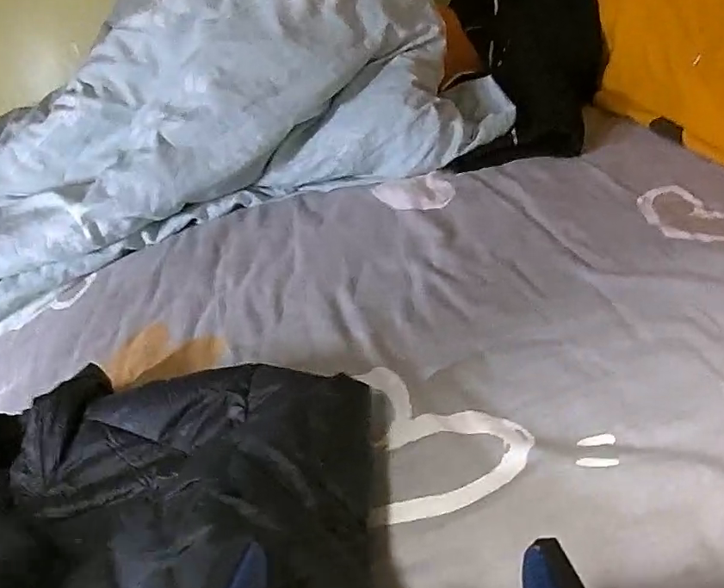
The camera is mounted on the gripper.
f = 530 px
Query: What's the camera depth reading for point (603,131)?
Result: 23.9 in.
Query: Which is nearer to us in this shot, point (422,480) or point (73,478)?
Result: It looks like point (422,480) is nearer.
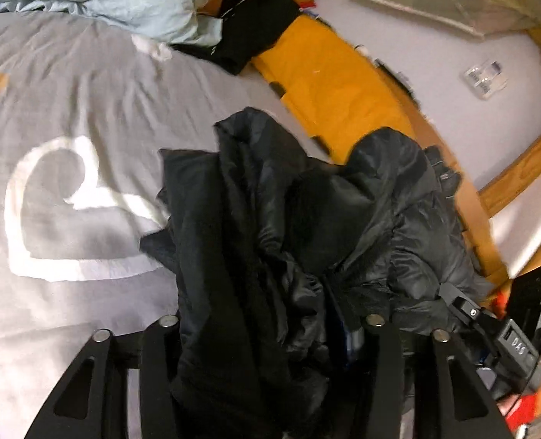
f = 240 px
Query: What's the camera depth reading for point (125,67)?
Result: 8.4 in.
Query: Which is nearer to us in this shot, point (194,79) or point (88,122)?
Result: It looks like point (88,122) is nearer.
